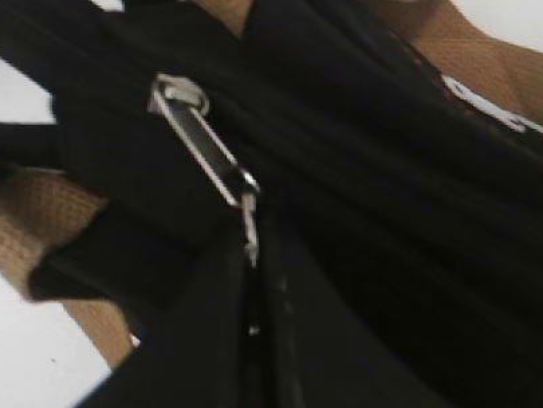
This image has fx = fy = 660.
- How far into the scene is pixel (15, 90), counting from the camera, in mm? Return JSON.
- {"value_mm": 354}
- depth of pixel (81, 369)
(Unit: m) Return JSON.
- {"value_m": 0.331}
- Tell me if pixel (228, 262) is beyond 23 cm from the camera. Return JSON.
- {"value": false}
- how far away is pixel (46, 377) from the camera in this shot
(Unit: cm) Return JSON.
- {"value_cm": 33.3}
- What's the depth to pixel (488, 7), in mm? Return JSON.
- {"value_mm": 304}
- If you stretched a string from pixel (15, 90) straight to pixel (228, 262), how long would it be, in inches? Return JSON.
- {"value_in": 11.6}
